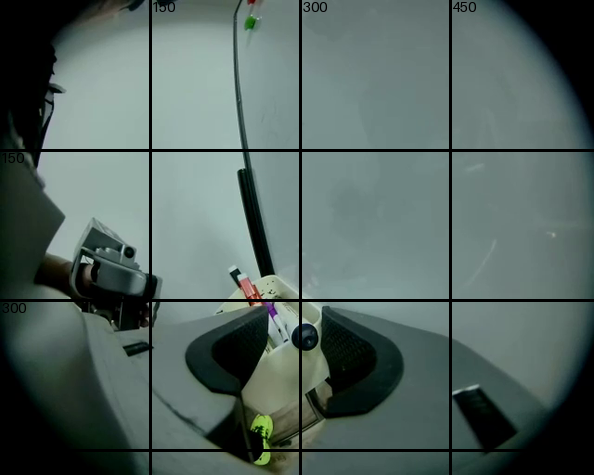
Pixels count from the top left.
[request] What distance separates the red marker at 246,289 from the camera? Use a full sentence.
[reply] The distance between the lens and the red marker at 246,289 is 15.6 cm.
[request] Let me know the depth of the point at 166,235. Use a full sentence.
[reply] The depth of the point at 166,235 is 42.8 cm.
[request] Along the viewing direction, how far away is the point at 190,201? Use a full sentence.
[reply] The point at 190,201 sits 47.6 cm from the camera.
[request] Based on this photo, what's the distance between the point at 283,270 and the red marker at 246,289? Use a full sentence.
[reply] distance from the point at 283,270 to the red marker at 246,289 is roughly 5.0 cm
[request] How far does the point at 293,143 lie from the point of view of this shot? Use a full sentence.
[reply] Relative to the camera, the point at 293,143 sits at a depth of 9.6 cm.
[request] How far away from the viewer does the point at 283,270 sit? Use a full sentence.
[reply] The range from the camera to the point at 283,270 is 17.6 cm.
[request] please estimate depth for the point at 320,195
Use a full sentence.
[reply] The distance between the lens and the point at 320,195 is 8.7 cm.
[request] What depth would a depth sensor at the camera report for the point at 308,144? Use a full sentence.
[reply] The camera sees the point at 308,144 at a depth of 8.2 cm.
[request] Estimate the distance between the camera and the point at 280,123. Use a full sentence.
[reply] From the look of it, the point at 280,123 is 10.1 cm from the camera.
